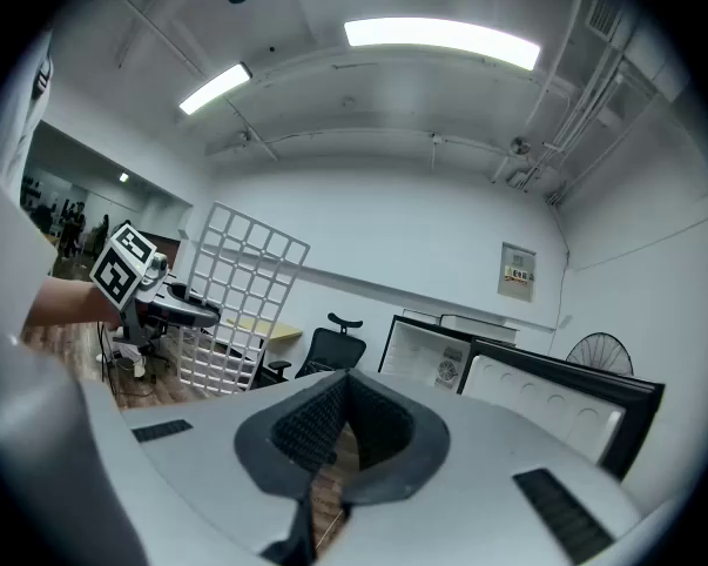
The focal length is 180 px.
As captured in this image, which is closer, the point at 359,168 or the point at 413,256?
the point at 413,256

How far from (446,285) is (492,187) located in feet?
4.519

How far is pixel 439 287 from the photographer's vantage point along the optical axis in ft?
5.381

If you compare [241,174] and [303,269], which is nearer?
[303,269]

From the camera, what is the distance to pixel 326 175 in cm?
214.6

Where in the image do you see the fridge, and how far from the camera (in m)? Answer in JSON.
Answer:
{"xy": [437, 352], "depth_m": 0.740}

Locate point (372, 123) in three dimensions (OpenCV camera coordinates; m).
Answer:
(0.212, -1.752, 1.555)

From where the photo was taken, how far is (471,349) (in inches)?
15.53

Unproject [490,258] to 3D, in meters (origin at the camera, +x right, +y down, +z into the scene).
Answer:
(1.398, -0.247, 1.553)

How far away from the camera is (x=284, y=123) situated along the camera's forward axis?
1.719 metres

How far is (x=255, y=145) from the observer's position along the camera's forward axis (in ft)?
6.934

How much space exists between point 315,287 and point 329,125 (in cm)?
195.7

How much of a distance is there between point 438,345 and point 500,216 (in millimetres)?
1815

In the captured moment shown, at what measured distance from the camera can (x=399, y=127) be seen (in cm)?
150.7

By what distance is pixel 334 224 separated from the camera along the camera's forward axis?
2000 millimetres

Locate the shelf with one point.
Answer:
(242,297)

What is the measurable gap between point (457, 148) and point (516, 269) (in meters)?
1.457

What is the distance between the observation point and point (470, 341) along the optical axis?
443 mm
